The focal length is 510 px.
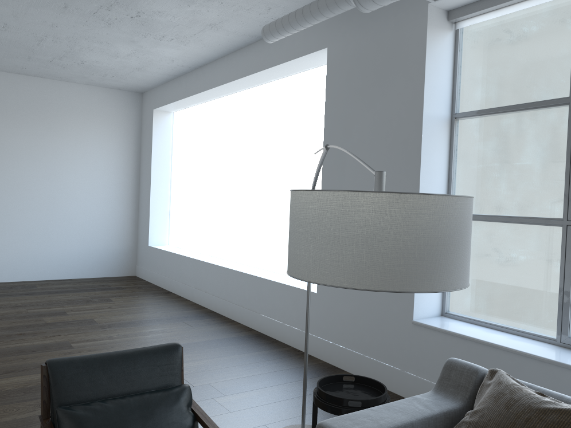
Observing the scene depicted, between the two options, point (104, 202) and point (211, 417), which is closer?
point (211, 417)

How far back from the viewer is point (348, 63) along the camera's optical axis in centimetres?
444

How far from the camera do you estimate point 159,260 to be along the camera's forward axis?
26.6 ft

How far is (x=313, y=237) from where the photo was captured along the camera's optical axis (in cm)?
110

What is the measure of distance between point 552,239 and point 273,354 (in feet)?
41.8

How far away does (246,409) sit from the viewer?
3488mm

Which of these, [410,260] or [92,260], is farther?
[92,260]

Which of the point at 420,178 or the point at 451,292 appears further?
the point at 451,292

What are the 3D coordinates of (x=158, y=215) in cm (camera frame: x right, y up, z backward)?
(-215, -3, -860)

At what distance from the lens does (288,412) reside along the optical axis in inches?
136

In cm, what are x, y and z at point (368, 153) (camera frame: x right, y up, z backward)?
(69, 50, -422)

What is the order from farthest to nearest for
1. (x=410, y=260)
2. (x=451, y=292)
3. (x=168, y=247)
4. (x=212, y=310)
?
1. (x=451, y=292)
2. (x=168, y=247)
3. (x=212, y=310)
4. (x=410, y=260)

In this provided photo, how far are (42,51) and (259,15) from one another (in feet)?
10.7

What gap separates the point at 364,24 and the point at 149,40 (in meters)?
2.78

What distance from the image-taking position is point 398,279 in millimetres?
1024

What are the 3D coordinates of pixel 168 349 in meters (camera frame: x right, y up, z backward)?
(-0.58, -0.67, -2.52)

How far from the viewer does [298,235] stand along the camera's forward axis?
3.75ft

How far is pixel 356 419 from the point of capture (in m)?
2.13

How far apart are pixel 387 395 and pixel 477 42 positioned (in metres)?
14.3

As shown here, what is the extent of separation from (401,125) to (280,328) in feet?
8.02

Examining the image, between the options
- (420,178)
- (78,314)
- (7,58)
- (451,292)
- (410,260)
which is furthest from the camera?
(451,292)

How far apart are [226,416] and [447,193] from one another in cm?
230

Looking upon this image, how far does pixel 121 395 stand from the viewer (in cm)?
233
